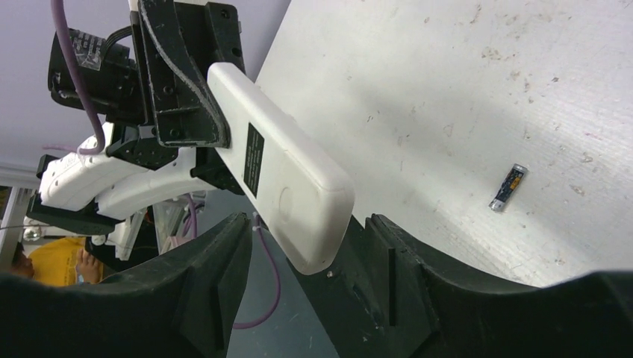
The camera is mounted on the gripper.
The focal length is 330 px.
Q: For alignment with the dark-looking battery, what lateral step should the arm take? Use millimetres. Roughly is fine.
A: right by 171
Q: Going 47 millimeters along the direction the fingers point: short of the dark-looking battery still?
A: Yes.
